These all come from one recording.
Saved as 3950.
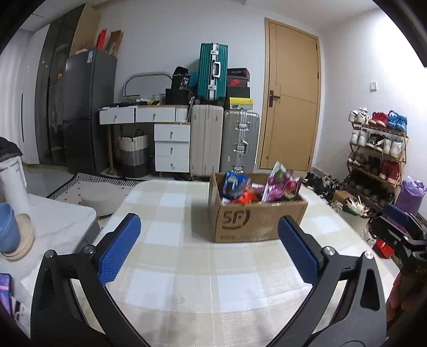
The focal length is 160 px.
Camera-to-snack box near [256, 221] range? ~42 cm
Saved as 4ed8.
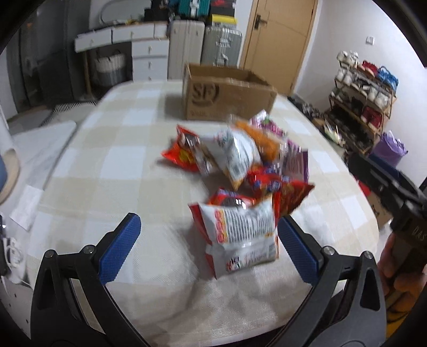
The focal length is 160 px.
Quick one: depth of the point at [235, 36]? ~143 cm
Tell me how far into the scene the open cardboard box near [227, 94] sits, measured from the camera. ~35 cm
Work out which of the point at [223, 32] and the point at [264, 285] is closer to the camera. the point at [264, 285]
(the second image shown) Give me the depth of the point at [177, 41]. ~136 cm
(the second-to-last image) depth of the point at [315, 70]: ~229 cm
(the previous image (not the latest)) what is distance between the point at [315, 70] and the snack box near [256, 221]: ~335 cm
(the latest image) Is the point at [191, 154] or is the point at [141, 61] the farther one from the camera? the point at [141, 61]
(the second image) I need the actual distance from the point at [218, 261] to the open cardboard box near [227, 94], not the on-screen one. ~33 cm
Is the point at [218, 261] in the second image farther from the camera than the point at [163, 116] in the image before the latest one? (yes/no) no
